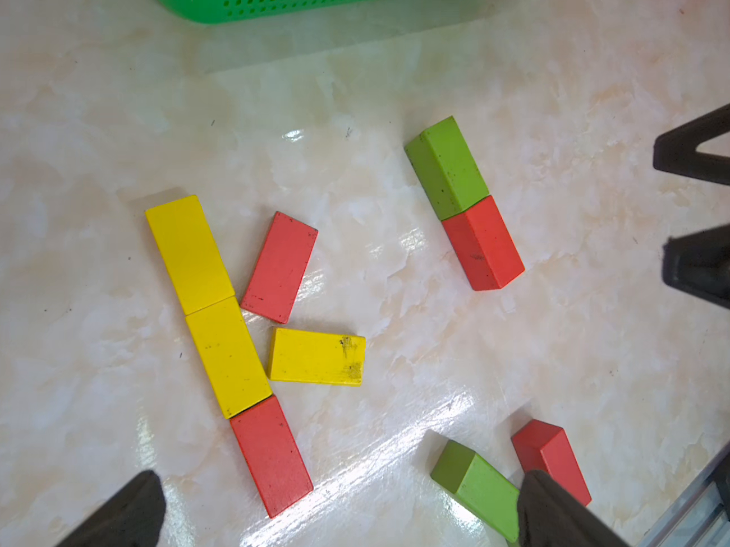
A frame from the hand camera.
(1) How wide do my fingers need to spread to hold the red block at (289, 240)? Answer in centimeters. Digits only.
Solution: 2.9
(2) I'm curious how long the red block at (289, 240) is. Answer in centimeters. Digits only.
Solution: 6.0
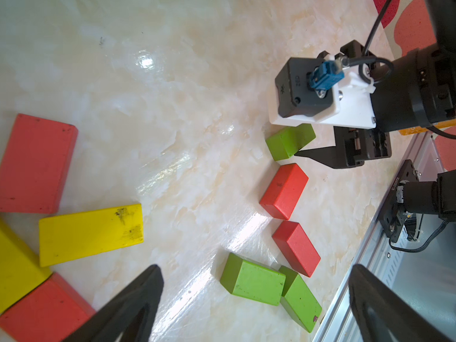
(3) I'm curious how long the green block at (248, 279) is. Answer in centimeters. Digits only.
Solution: 6.6
